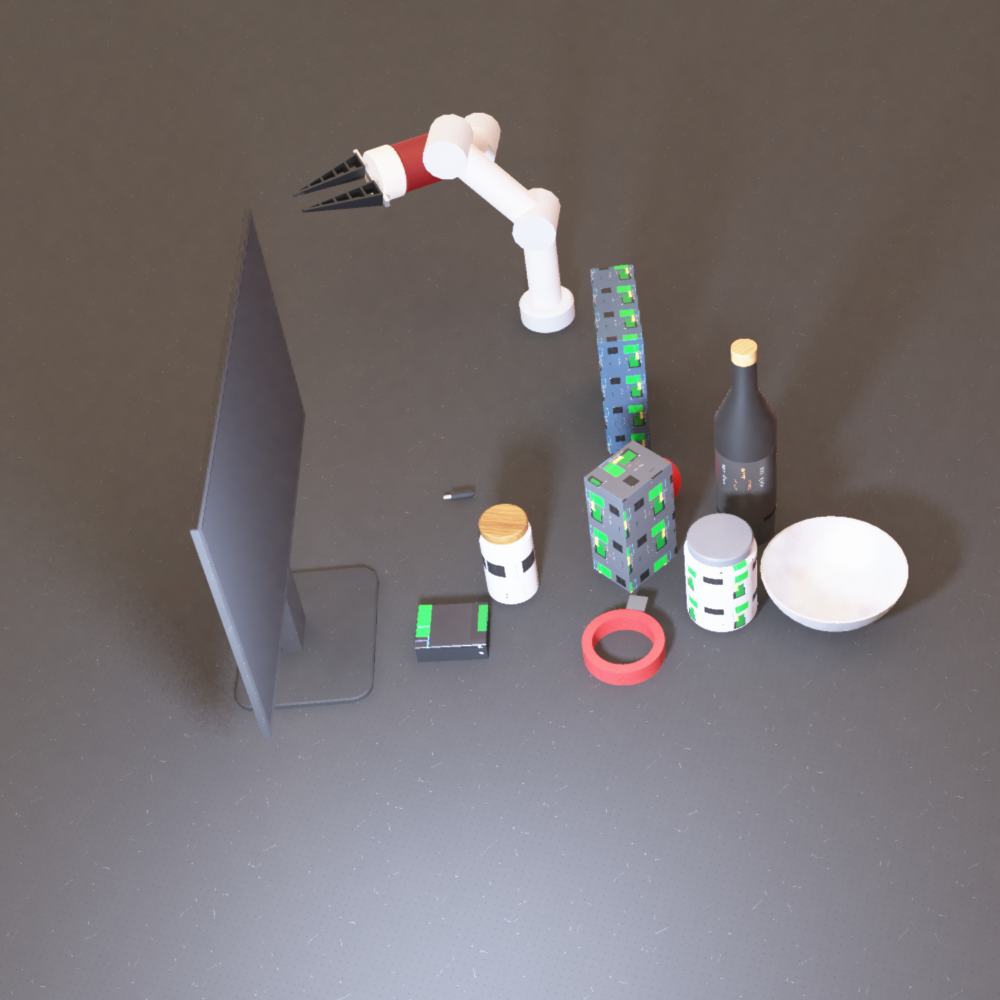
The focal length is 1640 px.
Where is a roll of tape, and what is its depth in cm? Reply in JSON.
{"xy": [627, 670], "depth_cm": 195.2}
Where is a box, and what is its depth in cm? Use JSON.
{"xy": [620, 356], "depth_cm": 213.4}
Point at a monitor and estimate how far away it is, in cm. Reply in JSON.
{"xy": [262, 522], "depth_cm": 184.2}
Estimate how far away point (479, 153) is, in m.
2.293
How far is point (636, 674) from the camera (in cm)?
195.6
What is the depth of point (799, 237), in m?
2.554
